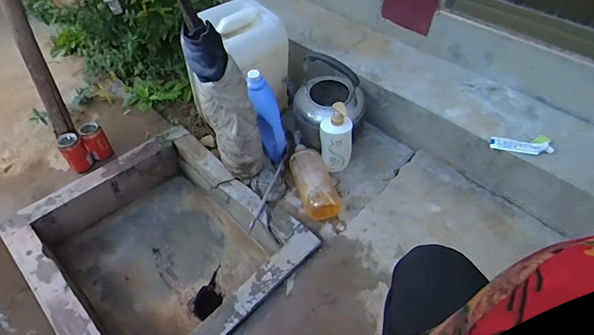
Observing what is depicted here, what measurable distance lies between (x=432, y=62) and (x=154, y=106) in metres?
1.043

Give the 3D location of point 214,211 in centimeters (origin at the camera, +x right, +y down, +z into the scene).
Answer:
(-27.7, 14.5, 122.7)

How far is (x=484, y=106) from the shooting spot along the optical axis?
1.129 m

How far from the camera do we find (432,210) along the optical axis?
1049mm

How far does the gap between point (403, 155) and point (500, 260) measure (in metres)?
0.429

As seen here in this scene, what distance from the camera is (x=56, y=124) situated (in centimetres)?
115.9

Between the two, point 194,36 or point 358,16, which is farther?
point 358,16

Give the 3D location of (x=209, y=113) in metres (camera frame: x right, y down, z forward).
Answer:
(-0.219, -0.135, 0.922)

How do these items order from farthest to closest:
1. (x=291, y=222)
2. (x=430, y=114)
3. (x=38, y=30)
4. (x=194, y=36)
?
(x=38, y=30), (x=430, y=114), (x=291, y=222), (x=194, y=36)

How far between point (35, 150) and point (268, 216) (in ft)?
2.783

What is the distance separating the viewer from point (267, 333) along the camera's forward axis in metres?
0.816

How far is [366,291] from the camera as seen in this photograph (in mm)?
896

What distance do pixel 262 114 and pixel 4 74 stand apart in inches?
49.95

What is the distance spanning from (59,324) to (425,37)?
52.64 inches

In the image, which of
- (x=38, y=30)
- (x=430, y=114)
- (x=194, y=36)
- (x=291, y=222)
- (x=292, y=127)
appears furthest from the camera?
(x=38, y=30)

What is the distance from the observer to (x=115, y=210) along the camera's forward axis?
1.216 m

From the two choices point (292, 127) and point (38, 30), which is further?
point (38, 30)

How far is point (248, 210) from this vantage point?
1.043m

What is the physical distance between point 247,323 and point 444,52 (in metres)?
1.053

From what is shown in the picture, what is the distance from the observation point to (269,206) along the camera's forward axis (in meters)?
1.060

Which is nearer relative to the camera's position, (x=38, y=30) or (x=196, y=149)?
(x=196, y=149)

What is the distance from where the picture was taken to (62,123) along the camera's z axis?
116.1cm

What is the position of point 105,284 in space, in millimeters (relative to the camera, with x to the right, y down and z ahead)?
(-534, 325, 1026)
